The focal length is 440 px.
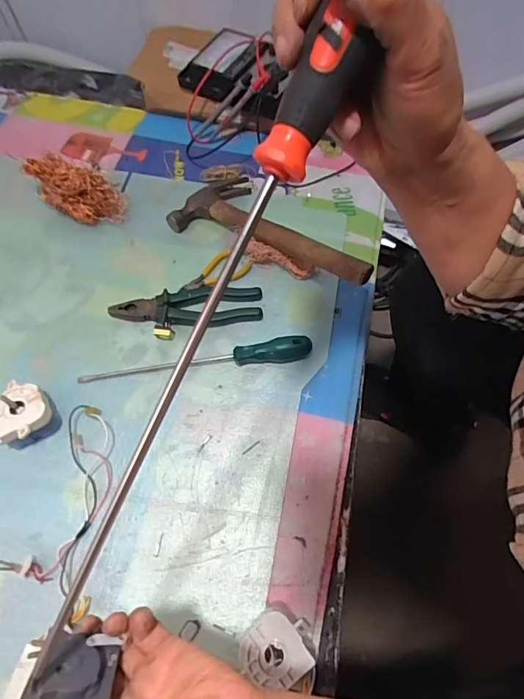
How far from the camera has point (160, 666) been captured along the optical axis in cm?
28.3

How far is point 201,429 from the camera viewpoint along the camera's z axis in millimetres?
516

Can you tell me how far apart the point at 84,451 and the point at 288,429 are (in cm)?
23.4

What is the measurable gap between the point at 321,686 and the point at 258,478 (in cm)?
20.3

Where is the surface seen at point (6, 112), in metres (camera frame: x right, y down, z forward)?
(-0.418, -0.388, 0.723)

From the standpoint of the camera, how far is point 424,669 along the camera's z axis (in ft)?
2.125

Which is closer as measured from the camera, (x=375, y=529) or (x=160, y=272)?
(x=160, y=272)

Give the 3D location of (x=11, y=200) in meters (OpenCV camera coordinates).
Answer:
(-0.365, -0.218, 0.642)

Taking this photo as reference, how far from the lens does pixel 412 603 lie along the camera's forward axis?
28.04 inches

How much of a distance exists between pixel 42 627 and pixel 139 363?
0.289m

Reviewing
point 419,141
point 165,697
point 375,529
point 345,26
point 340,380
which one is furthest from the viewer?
point 375,529

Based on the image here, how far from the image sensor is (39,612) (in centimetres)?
44.1

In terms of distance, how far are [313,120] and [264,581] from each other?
1.401 ft

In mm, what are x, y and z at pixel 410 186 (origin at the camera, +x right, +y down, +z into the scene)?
(89, -97, 263)

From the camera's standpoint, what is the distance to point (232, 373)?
544 mm

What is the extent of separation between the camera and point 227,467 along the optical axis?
1.634 ft

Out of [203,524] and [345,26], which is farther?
[203,524]

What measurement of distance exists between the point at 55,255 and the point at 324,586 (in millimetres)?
536

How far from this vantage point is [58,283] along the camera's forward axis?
0.599m

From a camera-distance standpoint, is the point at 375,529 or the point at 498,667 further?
the point at 375,529

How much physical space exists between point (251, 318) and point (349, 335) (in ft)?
0.423

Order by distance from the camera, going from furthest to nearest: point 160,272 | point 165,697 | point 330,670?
1. point 160,272
2. point 330,670
3. point 165,697

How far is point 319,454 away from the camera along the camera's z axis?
1.663 ft
